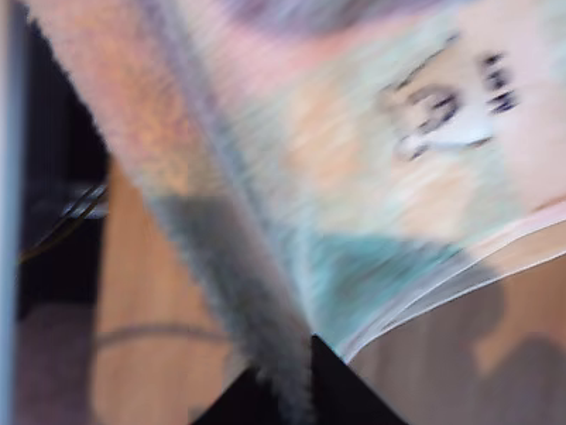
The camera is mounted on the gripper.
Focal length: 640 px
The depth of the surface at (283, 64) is nineteen centimetres.
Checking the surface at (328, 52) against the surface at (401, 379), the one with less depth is the surface at (328, 52).
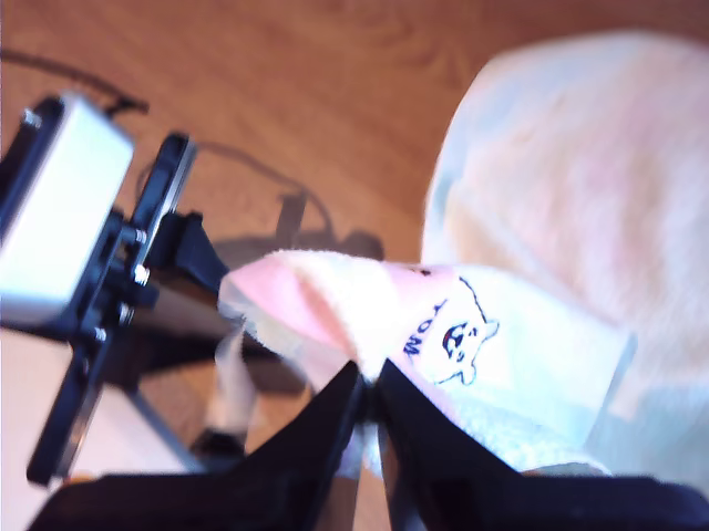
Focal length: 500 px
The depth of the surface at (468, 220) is thirty-one centimetres.
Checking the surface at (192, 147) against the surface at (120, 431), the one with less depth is the surface at (192, 147).
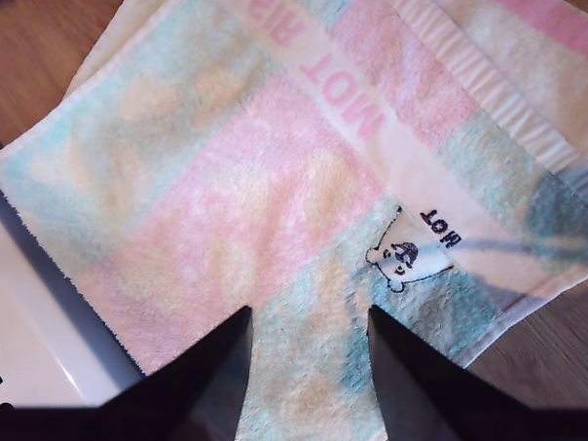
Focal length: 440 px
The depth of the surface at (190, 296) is twenty-four centimetres.
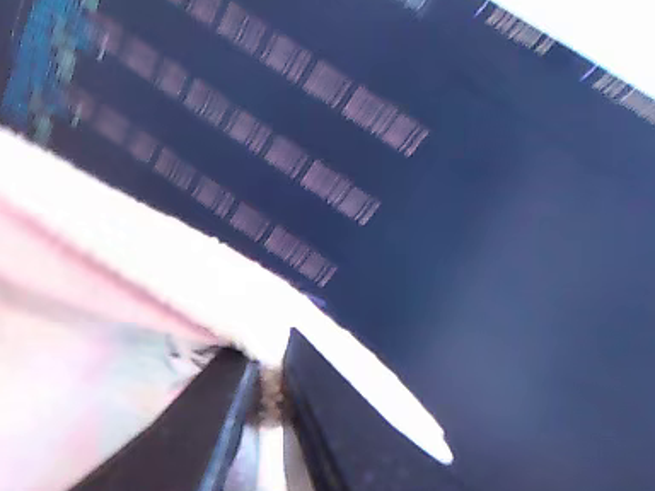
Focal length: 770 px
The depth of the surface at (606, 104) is twenty-seven centimetres.
